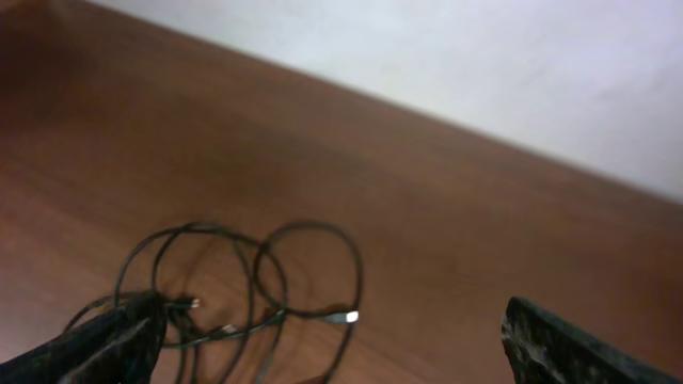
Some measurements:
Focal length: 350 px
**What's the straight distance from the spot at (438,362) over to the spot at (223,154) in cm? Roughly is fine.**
43 centimetres.

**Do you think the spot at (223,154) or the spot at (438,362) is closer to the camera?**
The spot at (438,362).

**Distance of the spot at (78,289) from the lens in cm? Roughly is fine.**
43 centimetres.

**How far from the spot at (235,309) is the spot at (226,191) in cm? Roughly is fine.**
18 centimetres.

